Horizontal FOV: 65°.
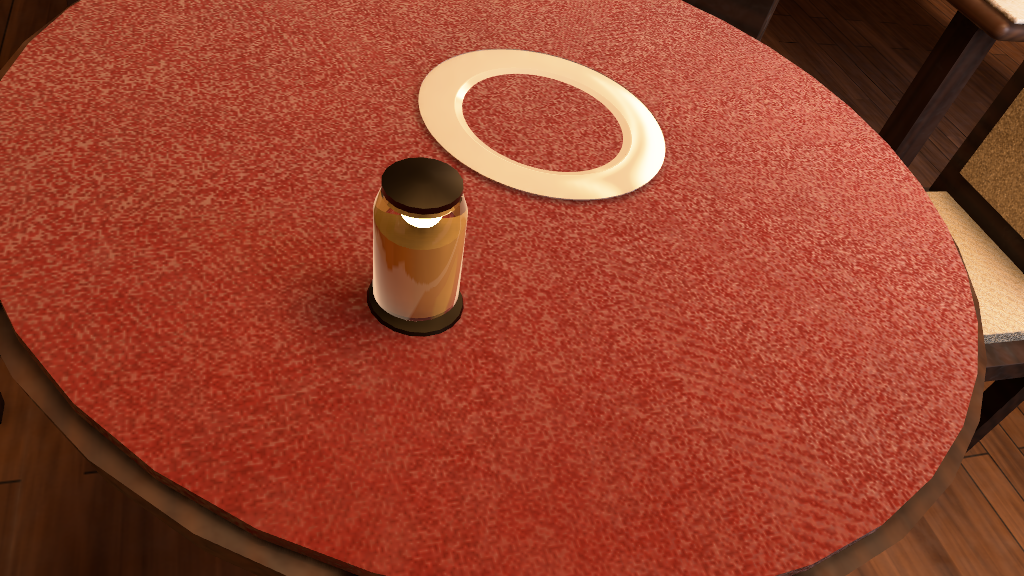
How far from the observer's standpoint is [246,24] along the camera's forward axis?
116.1cm

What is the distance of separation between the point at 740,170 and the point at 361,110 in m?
0.54

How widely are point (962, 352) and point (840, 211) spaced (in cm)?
26.1

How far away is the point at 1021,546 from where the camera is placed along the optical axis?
180.1cm

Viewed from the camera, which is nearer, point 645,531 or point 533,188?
point 645,531

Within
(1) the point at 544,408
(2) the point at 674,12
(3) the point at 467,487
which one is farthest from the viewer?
(2) the point at 674,12

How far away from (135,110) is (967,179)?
1617 mm

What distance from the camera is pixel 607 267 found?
3.146 ft

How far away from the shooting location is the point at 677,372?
86.5 centimetres

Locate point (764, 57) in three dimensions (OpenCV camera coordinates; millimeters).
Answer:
(452, -412, 1443)

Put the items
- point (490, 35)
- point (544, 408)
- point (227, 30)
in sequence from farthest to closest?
point (490, 35)
point (227, 30)
point (544, 408)

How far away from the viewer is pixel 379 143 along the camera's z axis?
3.389 ft

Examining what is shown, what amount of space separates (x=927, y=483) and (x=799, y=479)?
6.43 inches

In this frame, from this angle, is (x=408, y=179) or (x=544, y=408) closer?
(x=408, y=179)

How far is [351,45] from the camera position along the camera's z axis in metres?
1.18

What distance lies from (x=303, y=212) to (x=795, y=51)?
9.704 ft

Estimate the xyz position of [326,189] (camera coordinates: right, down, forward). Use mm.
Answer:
(-219, -116, 950)

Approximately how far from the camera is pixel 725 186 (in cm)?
113.1

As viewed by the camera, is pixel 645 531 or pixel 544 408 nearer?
pixel 645 531

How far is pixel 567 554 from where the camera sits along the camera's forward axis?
2.264 ft

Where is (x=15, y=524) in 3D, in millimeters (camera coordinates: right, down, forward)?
(-848, 404, 1378)

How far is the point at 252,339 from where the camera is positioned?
777 mm

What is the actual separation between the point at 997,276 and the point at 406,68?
1241 mm
